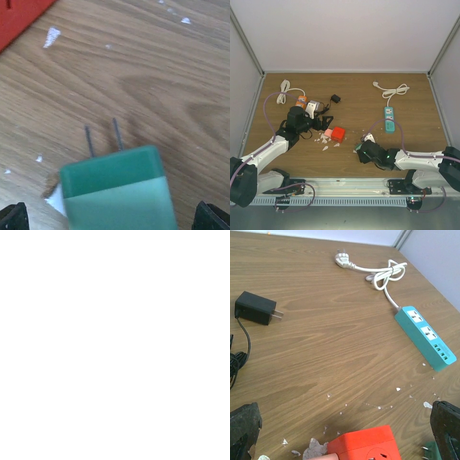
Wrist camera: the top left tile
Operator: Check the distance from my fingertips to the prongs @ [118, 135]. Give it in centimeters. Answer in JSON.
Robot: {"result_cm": 4.3}
